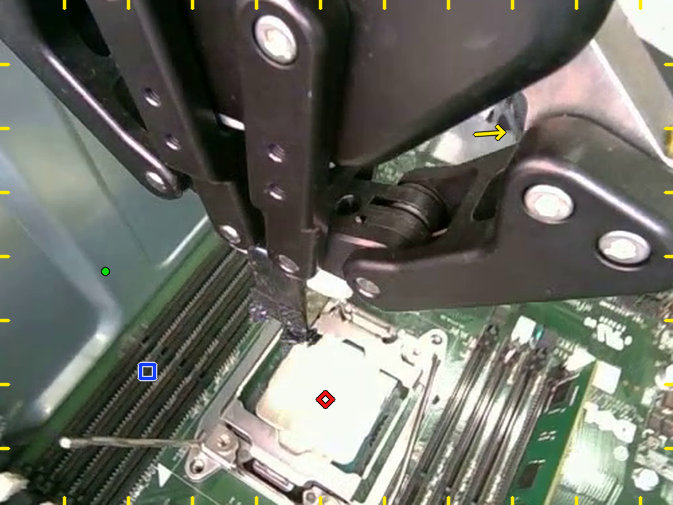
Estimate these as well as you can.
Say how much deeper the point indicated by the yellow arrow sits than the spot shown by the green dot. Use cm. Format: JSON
{"value_cm": 11}
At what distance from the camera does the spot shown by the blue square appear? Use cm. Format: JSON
{"value_cm": 22}
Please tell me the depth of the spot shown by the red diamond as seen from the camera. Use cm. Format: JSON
{"value_cm": 21}
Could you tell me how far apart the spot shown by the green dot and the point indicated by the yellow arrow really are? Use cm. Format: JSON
{"value_cm": 23}
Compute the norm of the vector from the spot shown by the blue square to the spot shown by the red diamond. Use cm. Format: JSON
{"value_cm": 8}
